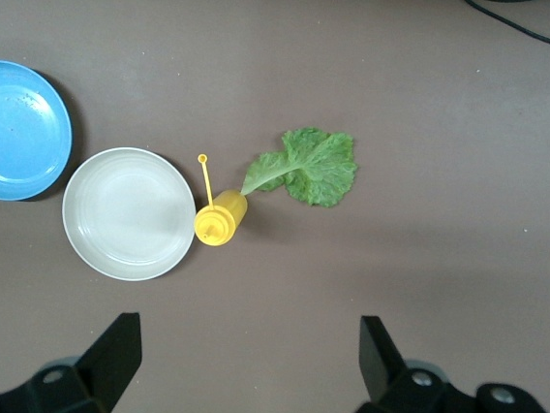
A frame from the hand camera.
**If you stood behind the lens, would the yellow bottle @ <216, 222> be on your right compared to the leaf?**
No.

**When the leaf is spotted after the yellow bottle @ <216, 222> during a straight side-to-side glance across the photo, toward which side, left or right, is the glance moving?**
Right.

